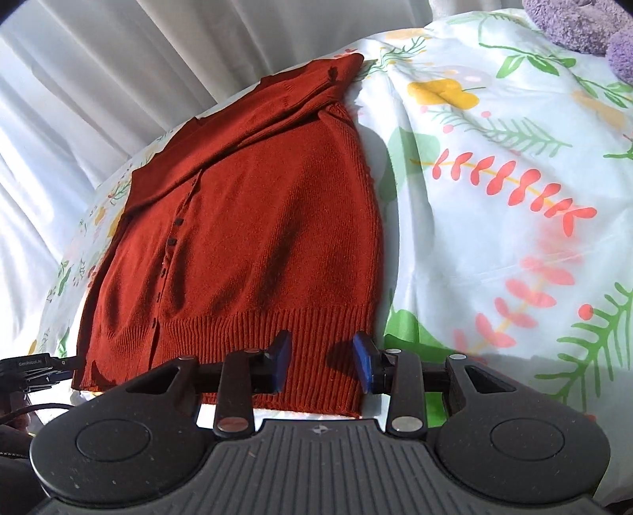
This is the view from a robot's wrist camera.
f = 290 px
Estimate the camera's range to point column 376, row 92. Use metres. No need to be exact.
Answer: 0.29 metres
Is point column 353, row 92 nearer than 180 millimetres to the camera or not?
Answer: No
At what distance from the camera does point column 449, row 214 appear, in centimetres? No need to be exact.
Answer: 19 centimetres
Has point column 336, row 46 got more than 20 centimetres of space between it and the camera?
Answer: Yes
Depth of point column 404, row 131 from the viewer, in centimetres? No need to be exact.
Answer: 24 centimetres
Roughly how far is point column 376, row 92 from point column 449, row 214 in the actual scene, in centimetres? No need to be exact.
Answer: 20 centimetres
